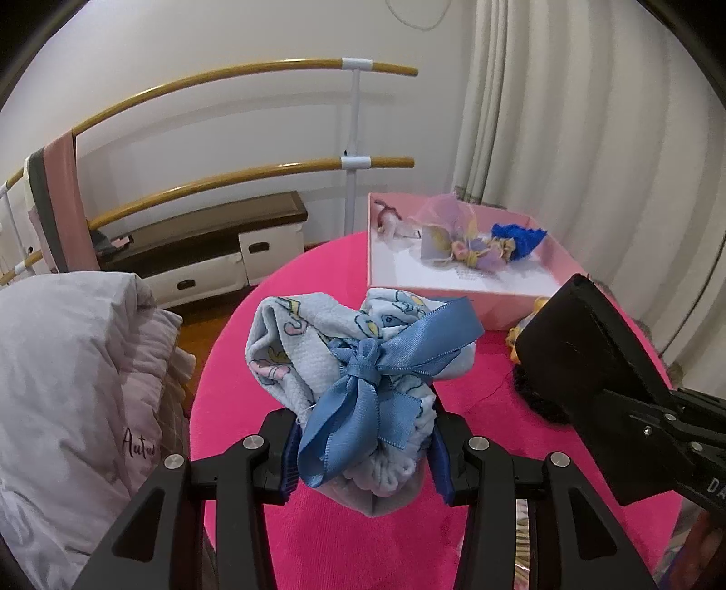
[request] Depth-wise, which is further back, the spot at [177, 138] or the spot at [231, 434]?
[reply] The spot at [177, 138], it's more distant.
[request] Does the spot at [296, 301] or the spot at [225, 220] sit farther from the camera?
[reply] The spot at [225, 220], I'd say.
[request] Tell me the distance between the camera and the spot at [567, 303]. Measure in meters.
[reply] The camera is 0.105m from the spot at [567, 303].
